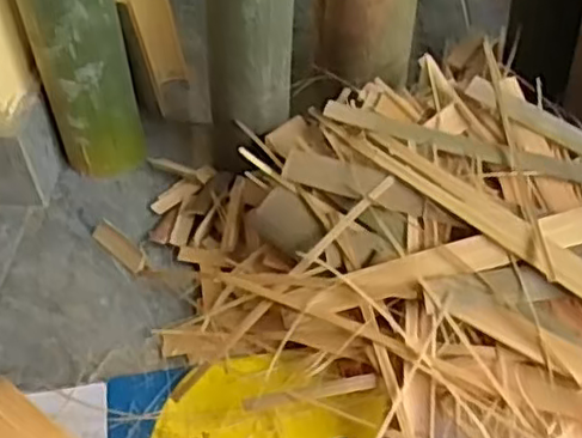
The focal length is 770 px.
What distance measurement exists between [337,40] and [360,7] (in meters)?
0.061

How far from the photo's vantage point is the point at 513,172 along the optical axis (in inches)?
26.51

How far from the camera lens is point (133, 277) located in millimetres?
751

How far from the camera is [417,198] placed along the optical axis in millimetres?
671

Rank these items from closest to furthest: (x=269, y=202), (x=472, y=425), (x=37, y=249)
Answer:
(x=472, y=425) → (x=269, y=202) → (x=37, y=249)

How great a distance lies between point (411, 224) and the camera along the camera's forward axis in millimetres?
664

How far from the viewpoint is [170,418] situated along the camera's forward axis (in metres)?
0.636

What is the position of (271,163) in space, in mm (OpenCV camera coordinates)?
(-18, -52, 717)

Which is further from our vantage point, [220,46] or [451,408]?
[220,46]

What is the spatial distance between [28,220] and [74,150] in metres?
0.095

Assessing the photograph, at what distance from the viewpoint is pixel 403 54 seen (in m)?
0.816

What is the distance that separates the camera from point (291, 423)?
2.078 feet

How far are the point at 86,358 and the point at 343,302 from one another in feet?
0.790

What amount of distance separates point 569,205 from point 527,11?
0.865 ft

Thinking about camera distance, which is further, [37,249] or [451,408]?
[37,249]

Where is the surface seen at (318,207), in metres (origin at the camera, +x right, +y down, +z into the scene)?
(0.024, -0.010, 0.692)

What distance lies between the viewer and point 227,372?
0.659 metres

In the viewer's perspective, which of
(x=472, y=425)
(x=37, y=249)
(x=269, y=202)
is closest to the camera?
(x=472, y=425)

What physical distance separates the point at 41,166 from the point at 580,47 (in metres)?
0.575

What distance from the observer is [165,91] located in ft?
3.125

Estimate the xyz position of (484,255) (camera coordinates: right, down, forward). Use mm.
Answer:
(157, 30, 634)

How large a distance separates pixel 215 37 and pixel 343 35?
0.492ft

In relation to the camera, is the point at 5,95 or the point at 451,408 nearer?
the point at 451,408
